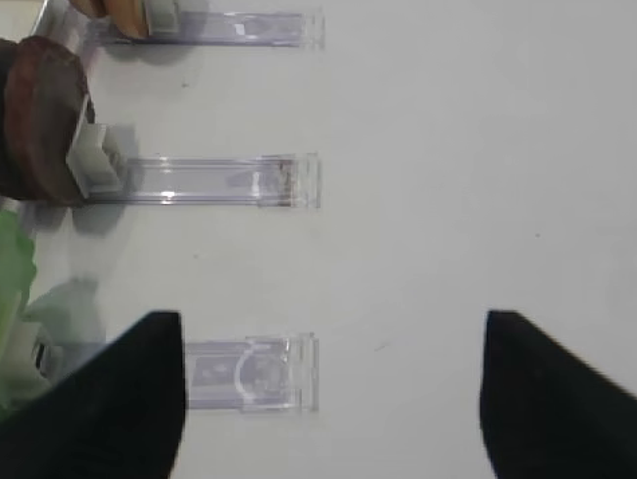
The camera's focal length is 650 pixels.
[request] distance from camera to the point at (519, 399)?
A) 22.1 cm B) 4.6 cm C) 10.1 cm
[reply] C) 10.1 cm
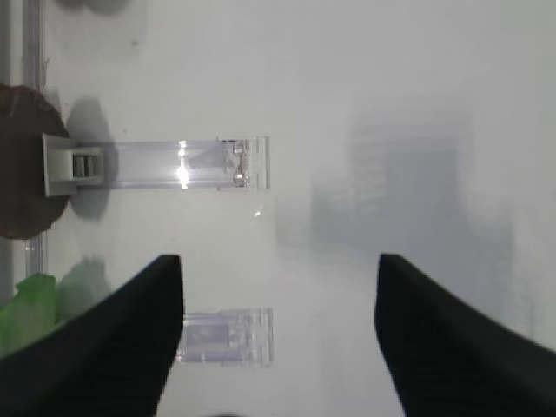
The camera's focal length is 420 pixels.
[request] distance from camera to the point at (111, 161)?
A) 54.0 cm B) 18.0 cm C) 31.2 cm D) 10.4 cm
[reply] C) 31.2 cm
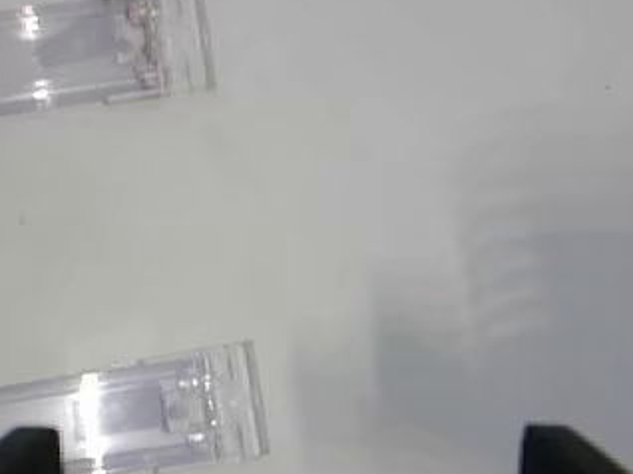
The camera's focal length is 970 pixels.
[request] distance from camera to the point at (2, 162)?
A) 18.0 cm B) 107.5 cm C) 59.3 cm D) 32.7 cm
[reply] D) 32.7 cm
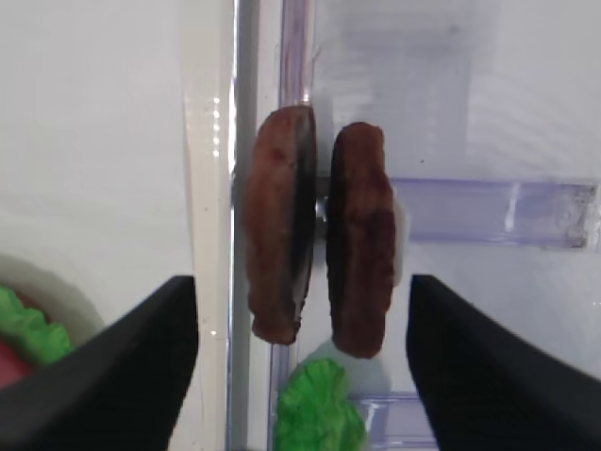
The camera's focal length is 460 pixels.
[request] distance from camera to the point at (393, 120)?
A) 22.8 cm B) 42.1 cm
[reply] A) 22.8 cm
